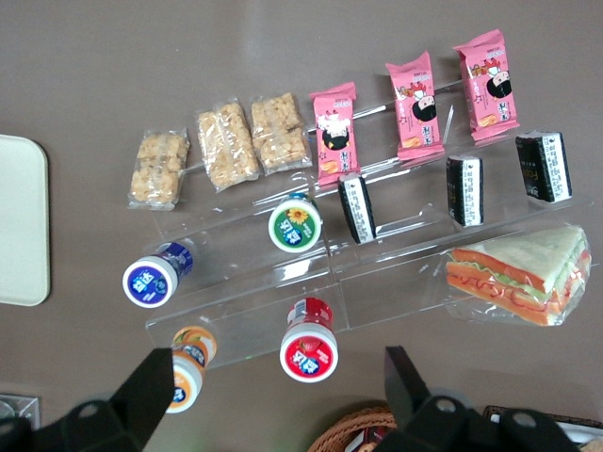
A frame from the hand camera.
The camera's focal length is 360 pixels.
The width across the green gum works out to 5.7 cm.
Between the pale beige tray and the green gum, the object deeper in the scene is the pale beige tray.
